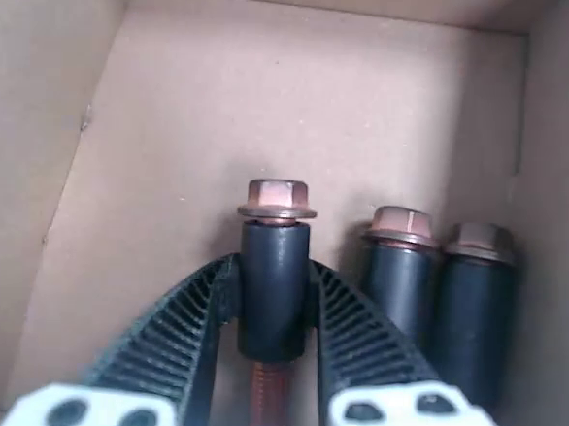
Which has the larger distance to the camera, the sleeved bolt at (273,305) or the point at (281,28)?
The point at (281,28) is the farther one.
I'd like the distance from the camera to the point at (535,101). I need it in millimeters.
Somewhere near 160 mm.
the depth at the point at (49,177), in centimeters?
16.5 cm or so.
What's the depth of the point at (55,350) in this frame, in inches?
Looks like 6.4 in.
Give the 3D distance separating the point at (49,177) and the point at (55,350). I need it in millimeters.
About 64 mm.
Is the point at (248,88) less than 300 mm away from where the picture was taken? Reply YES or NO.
YES.
